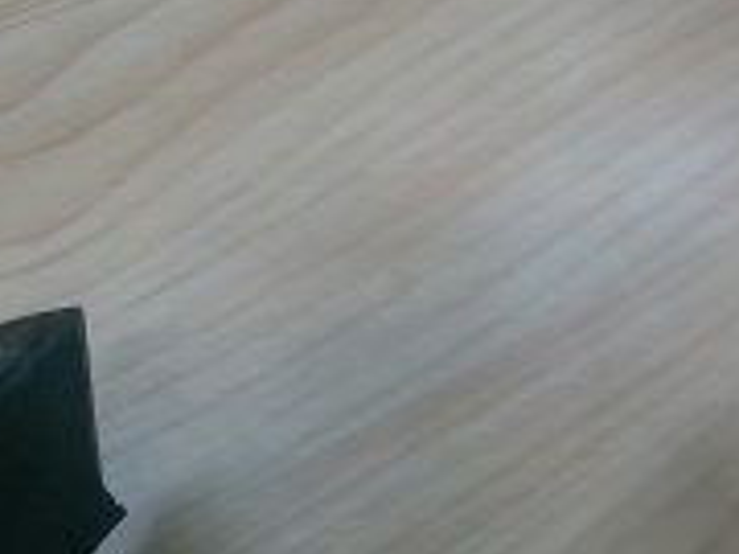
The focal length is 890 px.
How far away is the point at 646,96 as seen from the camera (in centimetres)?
13.8

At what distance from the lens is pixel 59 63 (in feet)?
0.474

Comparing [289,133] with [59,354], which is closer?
[59,354]

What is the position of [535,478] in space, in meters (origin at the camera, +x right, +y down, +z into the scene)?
(0.021, 0.025, 0.109)

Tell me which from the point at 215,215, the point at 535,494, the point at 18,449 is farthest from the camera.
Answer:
the point at 215,215

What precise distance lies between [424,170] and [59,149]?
0.055 meters

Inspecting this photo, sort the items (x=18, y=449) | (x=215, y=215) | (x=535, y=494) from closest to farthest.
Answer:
(x=18, y=449) < (x=535, y=494) < (x=215, y=215)

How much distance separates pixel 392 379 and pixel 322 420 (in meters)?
0.011

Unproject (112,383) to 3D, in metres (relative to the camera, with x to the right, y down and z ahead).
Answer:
(-0.033, 0.014, 0.117)

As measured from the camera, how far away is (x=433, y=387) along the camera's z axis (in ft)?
0.378

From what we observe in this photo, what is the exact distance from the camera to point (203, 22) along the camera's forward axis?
14.8 centimetres

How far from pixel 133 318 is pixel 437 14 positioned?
7.0 centimetres

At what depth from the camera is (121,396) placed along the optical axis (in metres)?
0.116

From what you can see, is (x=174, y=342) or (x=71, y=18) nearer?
(x=174, y=342)

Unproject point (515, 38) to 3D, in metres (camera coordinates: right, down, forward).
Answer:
(0.024, -0.038, 0.145)

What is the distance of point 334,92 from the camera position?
0.140 meters

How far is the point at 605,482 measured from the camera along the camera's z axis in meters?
0.108

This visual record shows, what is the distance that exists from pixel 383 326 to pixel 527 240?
24mm

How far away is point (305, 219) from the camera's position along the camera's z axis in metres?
0.129

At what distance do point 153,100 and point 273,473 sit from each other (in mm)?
63

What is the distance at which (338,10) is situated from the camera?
0.149m

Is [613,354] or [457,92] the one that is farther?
[457,92]
